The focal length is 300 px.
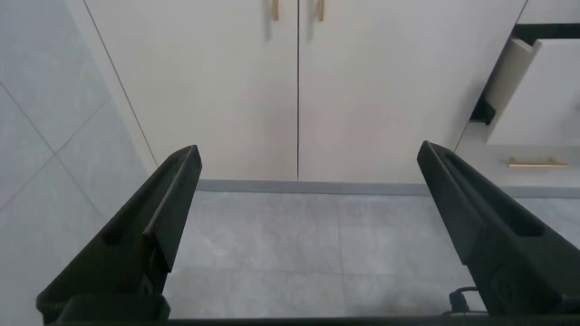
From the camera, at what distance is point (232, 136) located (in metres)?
0.80

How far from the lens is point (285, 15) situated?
0.57 meters

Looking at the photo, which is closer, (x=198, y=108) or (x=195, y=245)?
(x=198, y=108)

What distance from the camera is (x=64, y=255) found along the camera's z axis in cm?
60.1

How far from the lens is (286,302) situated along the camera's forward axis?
77.9cm

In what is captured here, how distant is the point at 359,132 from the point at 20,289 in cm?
76.2

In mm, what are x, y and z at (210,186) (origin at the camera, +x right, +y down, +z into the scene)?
(-271, 67, 1038)

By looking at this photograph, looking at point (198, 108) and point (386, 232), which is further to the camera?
point (386, 232)

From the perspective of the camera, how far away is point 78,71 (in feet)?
2.01

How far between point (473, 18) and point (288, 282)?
0.75 m

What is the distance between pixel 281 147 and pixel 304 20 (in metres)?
0.34

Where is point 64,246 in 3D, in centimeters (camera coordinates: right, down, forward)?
(-45.8, 16.4, 60.1)

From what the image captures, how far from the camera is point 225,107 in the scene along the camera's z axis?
731 millimetres

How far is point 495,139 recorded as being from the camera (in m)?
0.67

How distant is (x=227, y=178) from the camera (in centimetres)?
91.6

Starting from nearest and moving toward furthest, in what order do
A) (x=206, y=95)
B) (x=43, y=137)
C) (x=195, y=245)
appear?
(x=43, y=137)
(x=206, y=95)
(x=195, y=245)

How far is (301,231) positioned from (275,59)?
53.4 cm
